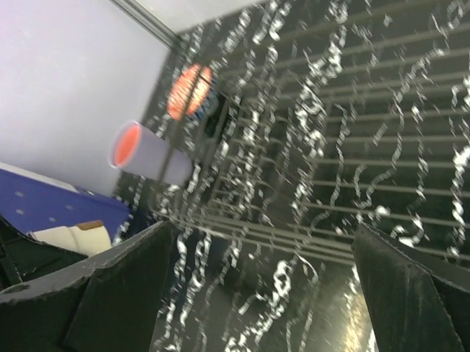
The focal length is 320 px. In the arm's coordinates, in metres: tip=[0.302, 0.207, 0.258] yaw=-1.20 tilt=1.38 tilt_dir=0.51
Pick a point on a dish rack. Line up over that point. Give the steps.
Dish rack: pixel (380, 132)
Going straight down, the gripper lands at: (403, 293)
Gap right in the image ≈ 0.011 m (as if seen from straight overhead; perspective puts the point's pixel left of the landing spot)
Gap up in the image ≈ 0.194 m
Image right, in the arm's axes = (cos(yaw), sin(yaw)) = (cos(-1.20), sin(-1.20)) = (0.362, -0.932)
Image up, in the arm's axes = (-sin(yaw), cos(yaw)) = (0.932, 0.362)
Move = gap right × image right + gap up × image up = 0.011 × (0.362, -0.932) + 0.194 × (0.932, 0.362) = (0.185, 0.060) m
Goal = tip + move = (0.302, 0.207) + (0.185, 0.060) = (0.487, 0.267) m
Distance to move = √(0.185² + 0.060²) = 0.194 m
Lined up before the move (within 0.02 m)? 0.194 ≥ 0.02, so no
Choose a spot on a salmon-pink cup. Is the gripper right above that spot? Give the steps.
Salmon-pink cup: pixel (138, 152)
Going straight down, the gripper lands at: (403, 293)
Gap right in the image ≈ -0.330 m
Gap up in the image ≈ 0.233 m
Image right, in the arm's axes = (cos(yaw), sin(yaw)) = (cos(-1.20), sin(-1.20)) = (0.362, -0.932)
Image up, in the arm's axes = (-sin(yaw), cos(yaw)) = (0.932, 0.362)
Move = gap right × image right + gap up × image up = -0.330 × (0.362, -0.932) + 0.233 × (0.932, 0.362) = (0.098, 0.392) m
Goal = tip + move = (0.302, 0.207) + (0.098, 0.392) = (0.400, 0.599) m
Distance to move = √(0.098² + 0.392²) = 0.404 m
Lined up (within 0.02 m)? 0.404 ≥ 0.02, so no
